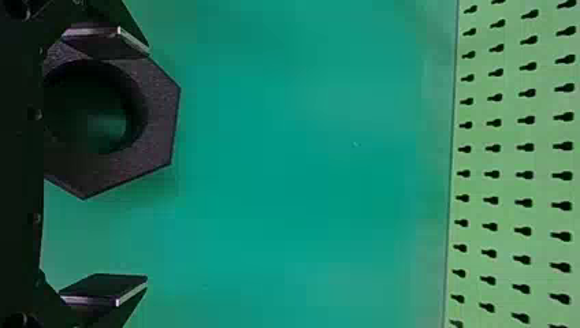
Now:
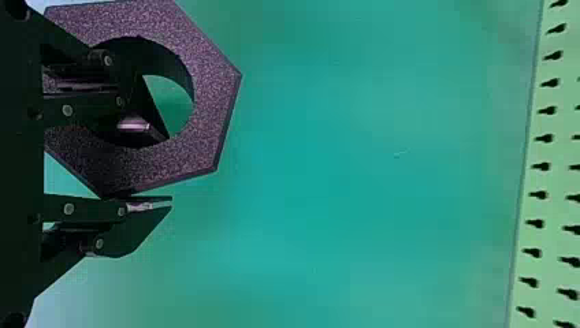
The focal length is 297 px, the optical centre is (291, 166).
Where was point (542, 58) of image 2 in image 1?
[461, 56]
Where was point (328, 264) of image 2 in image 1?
[300, 252]
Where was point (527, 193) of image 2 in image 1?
[455, 173]
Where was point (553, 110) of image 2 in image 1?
[471, 101]
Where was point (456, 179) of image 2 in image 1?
[402, 164]
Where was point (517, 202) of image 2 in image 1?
[448, 181]
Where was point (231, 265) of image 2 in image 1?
[206, 264]
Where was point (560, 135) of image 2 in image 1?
[477, 122]
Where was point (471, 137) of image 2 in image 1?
[412, 126]
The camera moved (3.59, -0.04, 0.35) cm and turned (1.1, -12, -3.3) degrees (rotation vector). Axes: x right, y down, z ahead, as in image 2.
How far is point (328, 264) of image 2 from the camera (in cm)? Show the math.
Match in image 1: (300, 252)
Lens distortion: small
Without the rotation = (300, 252) rotated by (-1.1, 12, 3.3) degrees = (358, 263)
Disparity in x = 358 - 328 = 30 px
Pixels from centre = 358 - 291 = 67 px
Depth = (focal length * move right - pixels from centre * move ahead) / disparity = (297 * 3.59 - 67 * 0.35) / 30 = (1066.23 - 23.45) / 30 = 1042.78 / 30 = 34.8 cm
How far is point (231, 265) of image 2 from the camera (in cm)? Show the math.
Match in image 1: (206, 264)
Lens distortion: small
Without the rotation = (206, 264) rotated by (-1.1, 12, 3.3) degrees = (265, 263)
Disparity in x = 265 - 231 = 34 px
Pixels from centre = 265 - 291 = -26 px
Depth = (focal length * move right - pixels from centre * move ahead) / disparity = (297 * 3.59 - (-26) * 0.35) / 34 = (1066.23 - (-9.1)) / 34 = 1075.33 / 34 = 31.6 cm
